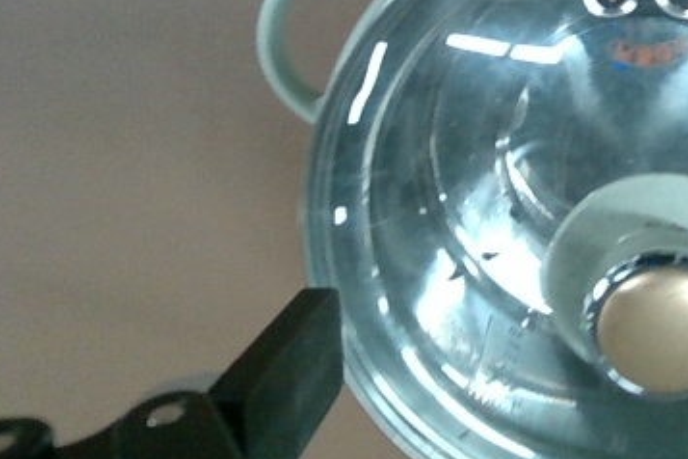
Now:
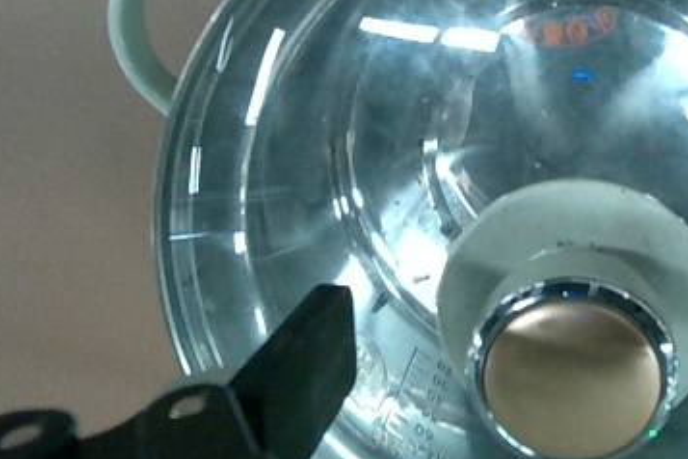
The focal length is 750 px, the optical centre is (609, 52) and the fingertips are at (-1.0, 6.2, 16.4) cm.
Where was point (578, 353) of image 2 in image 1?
[670, 309]
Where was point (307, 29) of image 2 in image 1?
[423, 47]
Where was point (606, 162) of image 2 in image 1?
[671, 158]
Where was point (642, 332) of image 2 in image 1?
out of view
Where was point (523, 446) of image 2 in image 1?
[628, 382]
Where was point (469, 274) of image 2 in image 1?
[573, 249]
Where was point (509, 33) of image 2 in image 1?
[574, 48]
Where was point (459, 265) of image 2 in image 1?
[566, 242]
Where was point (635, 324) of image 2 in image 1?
out of view
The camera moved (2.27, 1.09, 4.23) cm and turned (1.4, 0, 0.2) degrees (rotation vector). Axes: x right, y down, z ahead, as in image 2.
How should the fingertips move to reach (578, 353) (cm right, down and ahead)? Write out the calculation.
In image 1: (670, 309)
Lens distortion: small
Without the rotation = (670, 309) rotated by (-1.4, 0, -0.2) degrees = (671, 329)
Parallax in x = 671 - 578 = 93 px
Pixels from centre = 671 - 609 = 62 px
Depth = (focal length * move right - pixels from centre * move ahead) / parallax = (750 * 2.27 - 62 * 4.23) / 93 = (1702.5 - 262.26) / 93 = 1440.24 / 93 = 15.5 cm
Right of the camera = (x - centre x) * depth / focal length = (578 - 609) * 15.5 / 750 = -0.6 cm
Down from the camera = (y - centre y) * depth / focal length = (353 - 52) * 15.5 / 750 = 6.2 cm
From the fingertips = (right, down, depth) - fingertips = (-0.6, 6.2, 15.5) - (-1.0, 6.2, 16.4) = (0.4, 0.0, -0.9) cm
Is that point where the fingertips would close? yes
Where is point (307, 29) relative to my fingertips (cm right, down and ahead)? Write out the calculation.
In image 1: (423, 47)
Lens distortion: small
Without the rotation = (423, 47) rotated by (-1.4, 0, -0.2) degrees = (423, 66)
Parallax in x = 423 - 307 = 116 px
Pixels from centre = 423 - 609 = -186 px
Depth = (focal length * move right - pixels from centre * move ahead) / parallax = (750 * 2.27 - (-186) * 4.23) / 116 = (1702.5 - (-786.78)) / 116 = 2489.28 / 116 = 21.5 cm
Right of the camera = (x - centre x) * depth / focal length = (307 - 609) * 21.5 / 750 = -8.7 cm
Down from the camera = (y - centre y) * depth / focal length = (29 - 52) * 21.5 / 750 = -0.7 cm
From the fingertips = (right, down, depth) - fingertips = (-8.7, -0.7, 21.5) - (-1.0, 6.2, 16.4) = (-7.7, -6.9, 5.1) cm
Is that point where the fingertips would close? no
